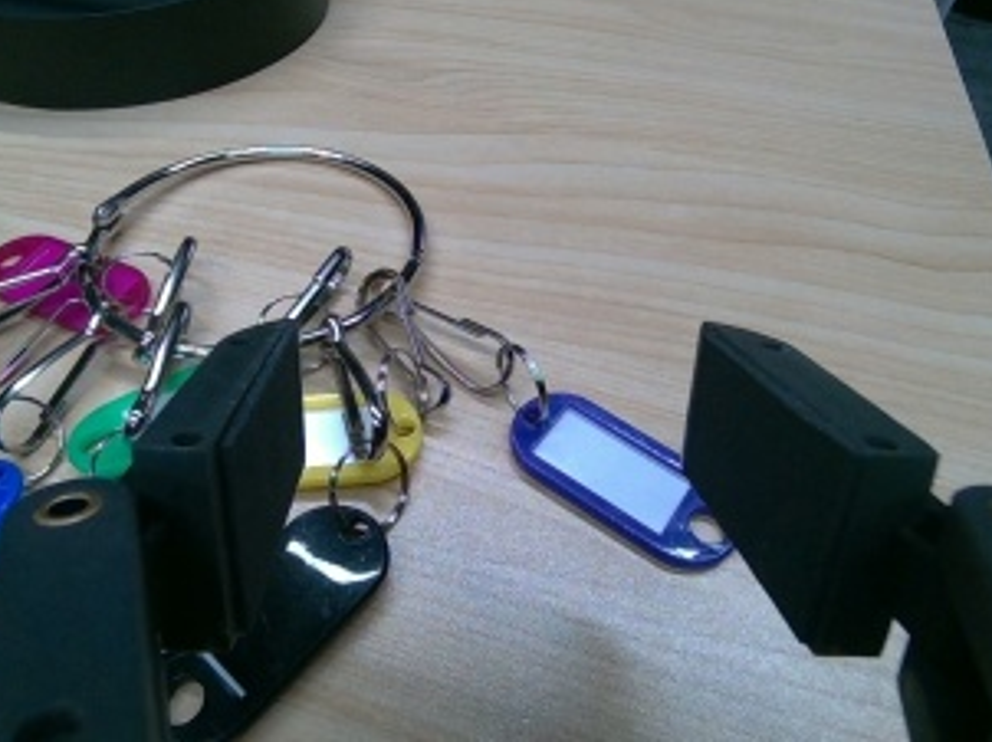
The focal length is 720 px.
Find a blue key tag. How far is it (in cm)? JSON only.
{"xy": [583, 454], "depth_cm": 14.2}
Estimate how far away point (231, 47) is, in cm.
23.4
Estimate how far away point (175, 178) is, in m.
0.21
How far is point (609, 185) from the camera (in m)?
0.21
